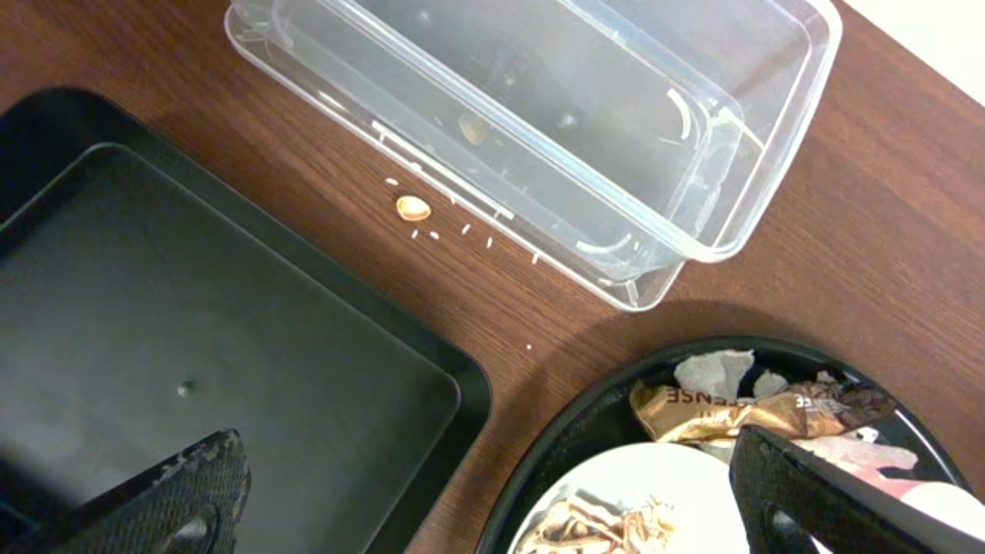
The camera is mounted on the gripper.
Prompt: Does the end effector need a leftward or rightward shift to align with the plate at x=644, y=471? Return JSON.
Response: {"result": "right"}

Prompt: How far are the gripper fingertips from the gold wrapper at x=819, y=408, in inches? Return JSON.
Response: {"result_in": 10.6}

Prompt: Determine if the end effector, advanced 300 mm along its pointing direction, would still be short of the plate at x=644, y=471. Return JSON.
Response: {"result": false}

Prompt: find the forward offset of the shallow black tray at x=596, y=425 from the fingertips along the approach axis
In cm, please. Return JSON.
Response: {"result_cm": 16.0}

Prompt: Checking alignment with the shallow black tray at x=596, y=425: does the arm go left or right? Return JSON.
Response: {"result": "right"}

